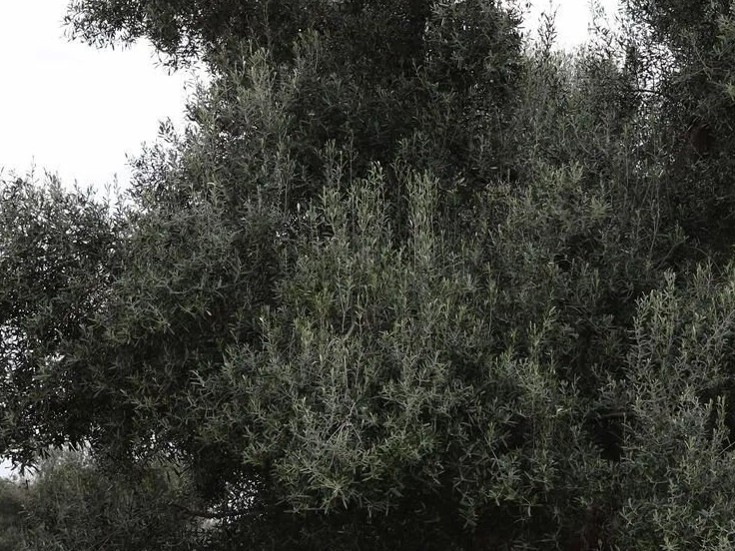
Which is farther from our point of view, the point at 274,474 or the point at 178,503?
the point at 178,503

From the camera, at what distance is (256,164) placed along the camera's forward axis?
1471cm

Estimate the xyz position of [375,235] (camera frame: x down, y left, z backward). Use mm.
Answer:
(-414, -105, -13202)

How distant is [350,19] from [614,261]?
4927 mm

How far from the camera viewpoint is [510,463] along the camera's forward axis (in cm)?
1189

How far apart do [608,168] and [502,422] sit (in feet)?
11.8

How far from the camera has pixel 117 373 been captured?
1407 centimetres

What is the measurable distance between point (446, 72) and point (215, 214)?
3730mm

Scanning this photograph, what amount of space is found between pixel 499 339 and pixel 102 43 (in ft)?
26.9

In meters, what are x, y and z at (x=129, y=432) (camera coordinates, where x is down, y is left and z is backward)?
(1.80, 2.67, -15.12)

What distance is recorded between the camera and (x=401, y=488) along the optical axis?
12.2m

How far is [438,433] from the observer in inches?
481

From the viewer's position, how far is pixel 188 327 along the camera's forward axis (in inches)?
542

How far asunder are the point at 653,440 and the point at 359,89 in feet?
19.8

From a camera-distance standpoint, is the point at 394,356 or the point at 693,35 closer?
the point at 394,356

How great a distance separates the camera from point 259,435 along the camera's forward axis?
12551 mm

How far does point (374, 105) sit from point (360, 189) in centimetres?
206

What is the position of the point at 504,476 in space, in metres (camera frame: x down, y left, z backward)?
(1.88, -1.28, -11.82)

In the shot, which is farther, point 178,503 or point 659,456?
point 178,503

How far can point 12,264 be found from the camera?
1477 centimetres

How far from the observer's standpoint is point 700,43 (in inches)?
579
